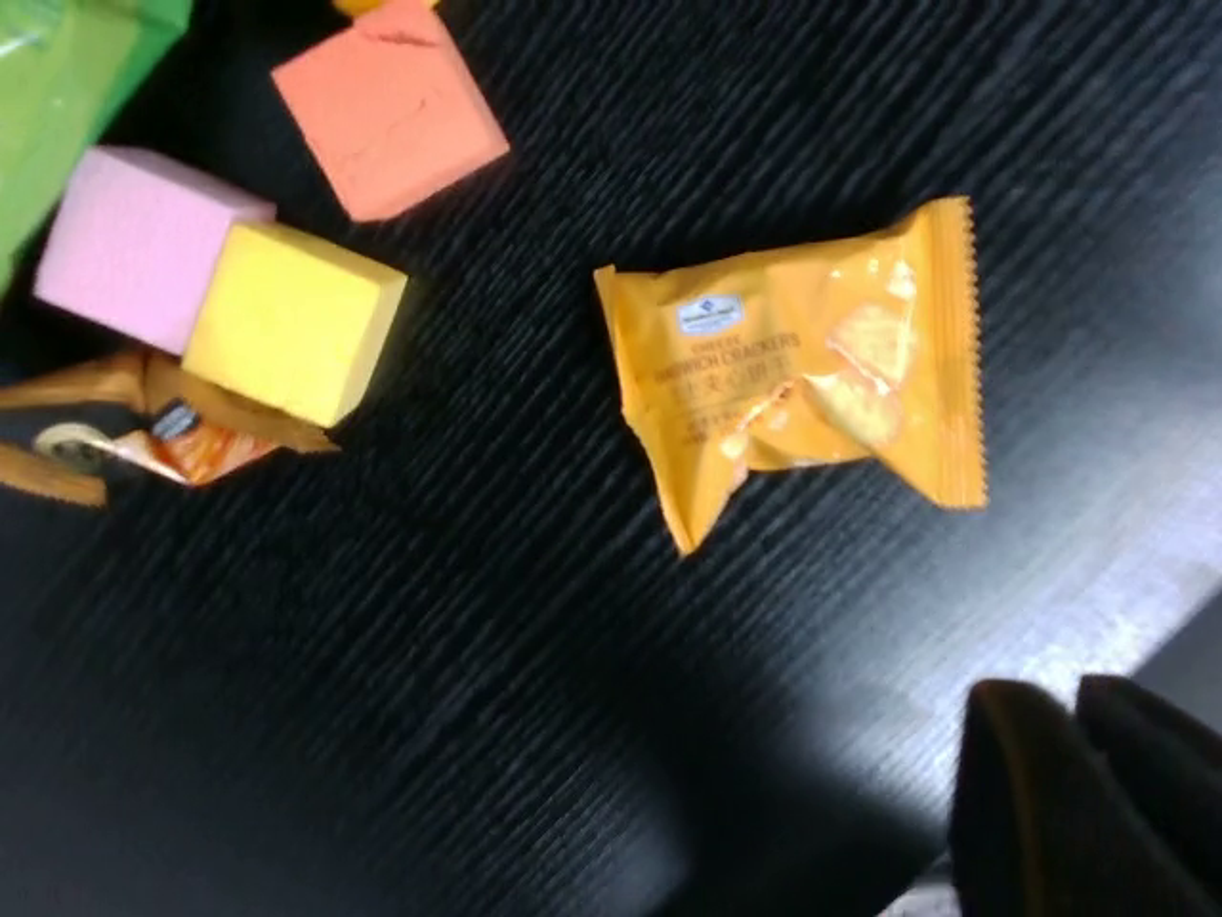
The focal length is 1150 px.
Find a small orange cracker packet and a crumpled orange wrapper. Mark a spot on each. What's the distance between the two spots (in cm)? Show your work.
Small orange cracker packet: at (795, 373), depth ≈ 25.4 cm
Crumpled orange wrapper: at (115, 430), depth ≈ 26.9 cm
Offset in the image plane ≈ 15.6 cm
Depth offset = 26.9 − 25.4 = 1.5 cm
Total distance = √(offset in the image plane² + depth offset²) = √(15.6² + 1.5²) = 15.7 cm
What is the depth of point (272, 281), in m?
0.26
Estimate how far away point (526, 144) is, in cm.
27.5
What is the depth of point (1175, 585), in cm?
29.4
